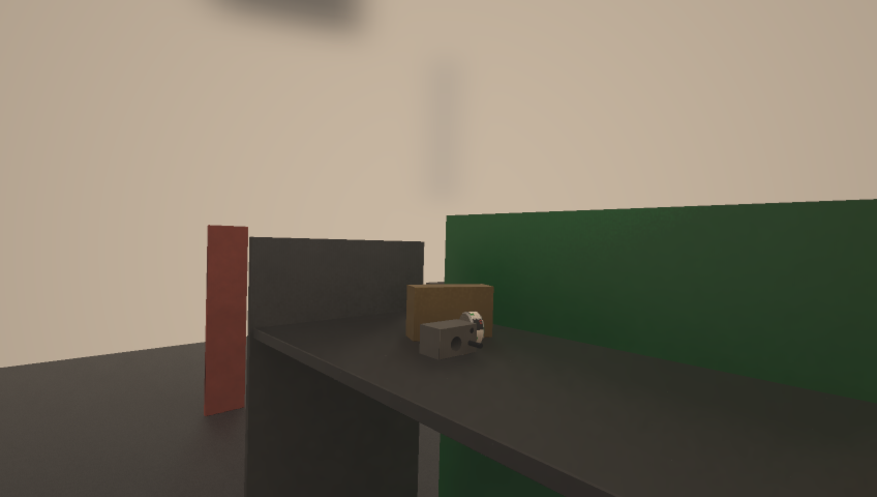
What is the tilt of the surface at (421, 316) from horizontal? 90°
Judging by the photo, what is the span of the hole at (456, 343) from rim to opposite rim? 3.4 cm
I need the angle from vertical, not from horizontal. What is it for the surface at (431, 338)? 0°
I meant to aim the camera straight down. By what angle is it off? 89°
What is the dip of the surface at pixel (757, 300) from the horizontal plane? 90°
